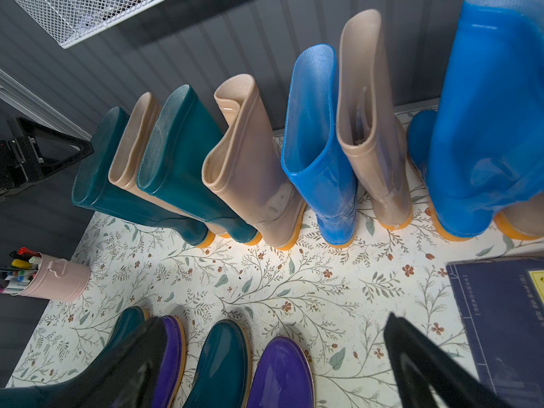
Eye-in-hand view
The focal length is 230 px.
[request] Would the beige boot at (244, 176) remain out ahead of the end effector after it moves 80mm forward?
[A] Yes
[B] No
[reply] [A] Yes
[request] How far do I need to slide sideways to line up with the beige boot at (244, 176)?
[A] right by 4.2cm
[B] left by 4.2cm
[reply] [B] left by 4.2cm
